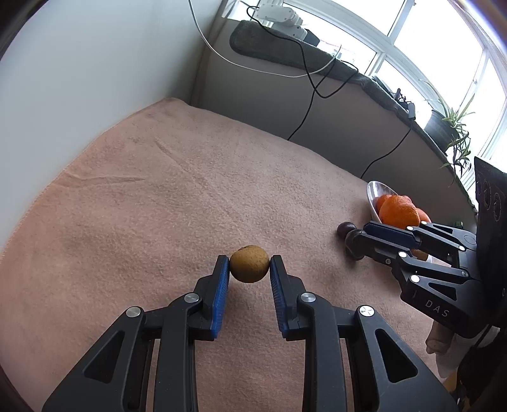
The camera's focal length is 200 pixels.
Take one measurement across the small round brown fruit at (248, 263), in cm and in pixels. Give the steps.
Actual size ≈ 2.4 cm
Opposite edges: (248, 283), (249, 245)
Apparent size = √((249 − 248)² + (283 − 245)²) = 38 px
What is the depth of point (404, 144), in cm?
39.6
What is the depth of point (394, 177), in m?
0.475
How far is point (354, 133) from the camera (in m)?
0.412
